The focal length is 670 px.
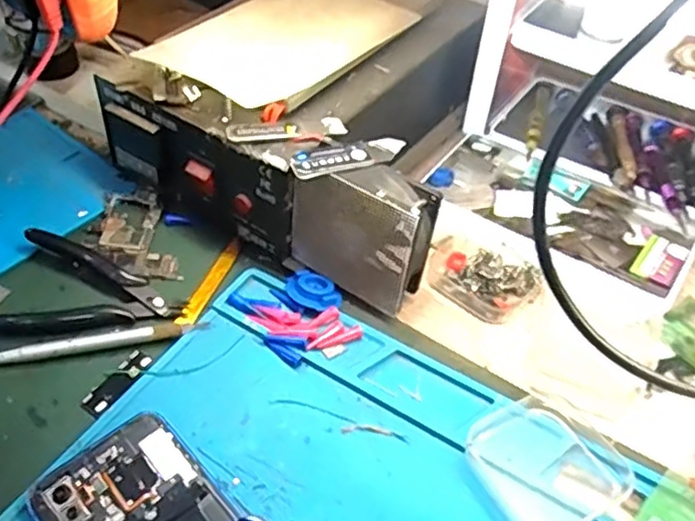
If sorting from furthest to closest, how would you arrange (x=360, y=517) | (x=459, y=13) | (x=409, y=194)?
(x=459, y=13) > (x=409, y=194) > (x=360, y=517)

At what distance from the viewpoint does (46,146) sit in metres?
0.513

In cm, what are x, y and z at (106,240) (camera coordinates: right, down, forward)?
(-16.3, -1.4, 43.9)

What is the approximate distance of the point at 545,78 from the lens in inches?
23.06

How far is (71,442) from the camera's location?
338 millimetres

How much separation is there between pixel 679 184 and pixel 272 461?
1.124ft

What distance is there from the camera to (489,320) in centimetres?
42.3

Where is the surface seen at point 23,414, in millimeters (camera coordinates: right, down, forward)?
(-177, 84, 352)

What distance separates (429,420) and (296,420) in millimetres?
72

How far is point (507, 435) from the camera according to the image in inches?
14.03

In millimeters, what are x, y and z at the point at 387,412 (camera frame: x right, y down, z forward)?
(21, 82, 368)

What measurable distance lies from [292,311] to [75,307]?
0.441 feet

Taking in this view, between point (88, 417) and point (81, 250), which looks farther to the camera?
point (81, 250)

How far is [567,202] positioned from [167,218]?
0.284 meters

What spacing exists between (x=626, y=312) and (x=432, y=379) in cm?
13.1

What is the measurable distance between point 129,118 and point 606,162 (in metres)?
0.342

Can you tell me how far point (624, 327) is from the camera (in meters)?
0.419

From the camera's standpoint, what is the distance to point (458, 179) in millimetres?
518

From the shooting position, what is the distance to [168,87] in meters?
0.401

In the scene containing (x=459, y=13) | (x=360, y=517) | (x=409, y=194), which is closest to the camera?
(x=360, y=517)

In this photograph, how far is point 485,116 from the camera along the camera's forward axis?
21.06 inches

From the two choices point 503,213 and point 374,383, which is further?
point 503,213

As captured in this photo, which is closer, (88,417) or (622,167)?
(88,417)
